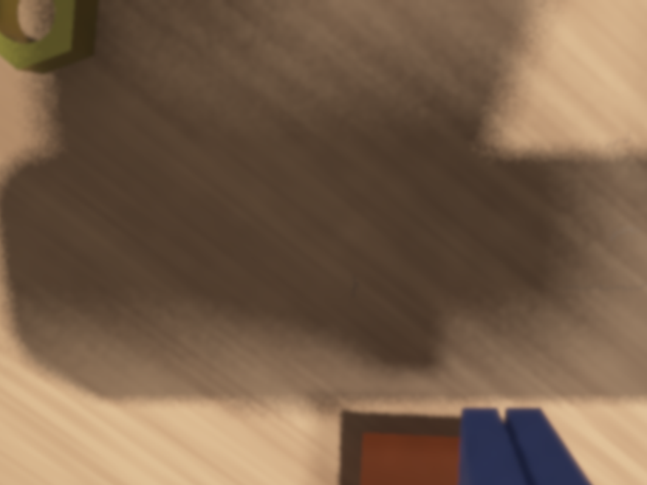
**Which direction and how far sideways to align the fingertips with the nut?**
Roughly 69 millimeters left for the nut.

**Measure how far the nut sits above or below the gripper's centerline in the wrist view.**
Move 54 millimeters up.

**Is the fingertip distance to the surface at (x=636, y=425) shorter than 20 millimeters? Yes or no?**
no

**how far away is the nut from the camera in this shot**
Estimated at 97 millimeters.

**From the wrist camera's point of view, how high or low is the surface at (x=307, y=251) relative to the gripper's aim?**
21 millimeters up in the wrist view.

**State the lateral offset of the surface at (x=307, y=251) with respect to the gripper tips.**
From here, 29 millimeters left.

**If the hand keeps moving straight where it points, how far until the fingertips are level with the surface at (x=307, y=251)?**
That'd be 35 millimeters.

